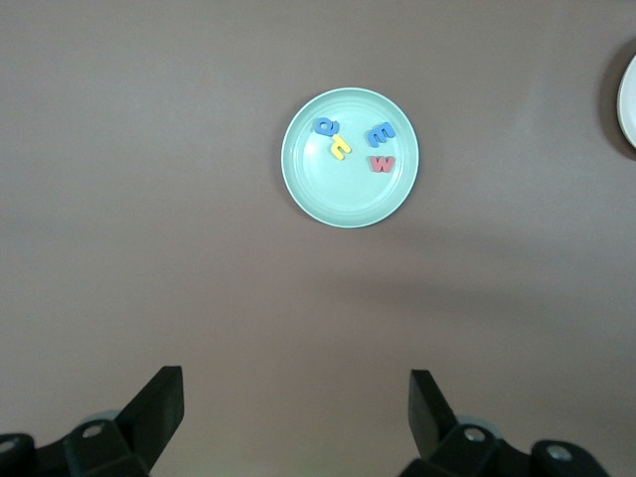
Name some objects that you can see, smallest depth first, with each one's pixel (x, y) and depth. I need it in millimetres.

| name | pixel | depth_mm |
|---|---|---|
| blue letter | [324, 126] | 566 |
| blue letter | [384, 131] | 569 |
| yellow letter | [339, 143] | 571 |
| red letter w | [379, 164] | 575 |
| turquoise plate | [347, 193] | 587 |

